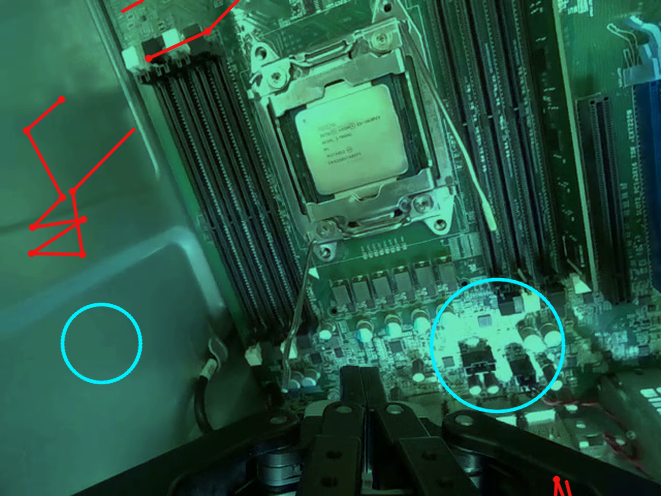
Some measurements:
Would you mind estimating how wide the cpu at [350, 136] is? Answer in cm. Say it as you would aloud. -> four centimetres
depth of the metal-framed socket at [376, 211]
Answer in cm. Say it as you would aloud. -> nineteen centimetres
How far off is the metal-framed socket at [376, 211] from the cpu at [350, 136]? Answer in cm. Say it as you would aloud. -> three centimetres
